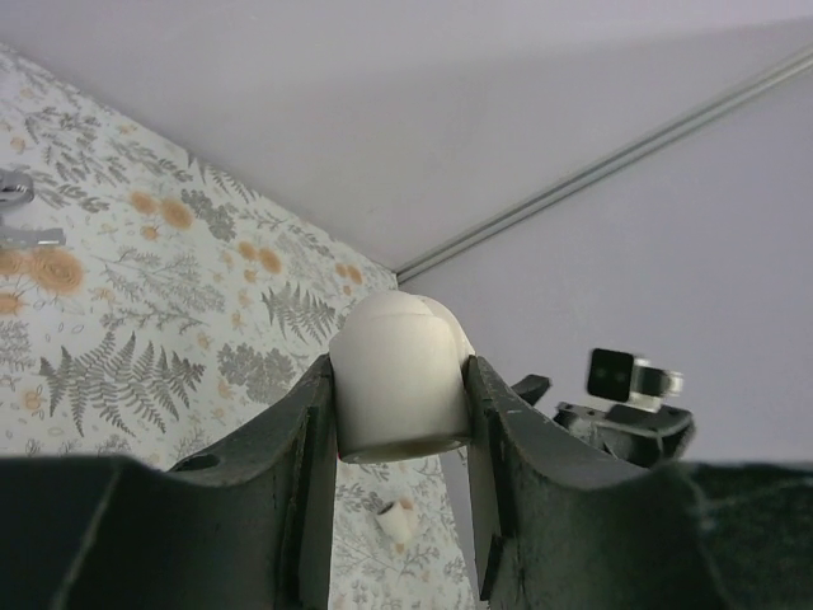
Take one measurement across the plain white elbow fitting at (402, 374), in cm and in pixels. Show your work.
Real span: about 3.3 cm
Opposite edges: (334, 381), (460, 369)
Span in the image = sqrt((460 - 334)^2 + (381 - 369)^2) = 127 px
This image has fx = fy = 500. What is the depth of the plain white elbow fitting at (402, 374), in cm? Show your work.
Depth = focal length * real span / span in the image = 500 * 3.3 / 127 = 13.0 cm
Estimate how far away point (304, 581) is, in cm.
8.7
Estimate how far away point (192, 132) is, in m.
0.635
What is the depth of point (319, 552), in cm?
10.2
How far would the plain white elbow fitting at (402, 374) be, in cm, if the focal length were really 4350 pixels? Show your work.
Depth = focal length * real span / span in the image = 4350 * 3.3 / 127 = 113.0 cm
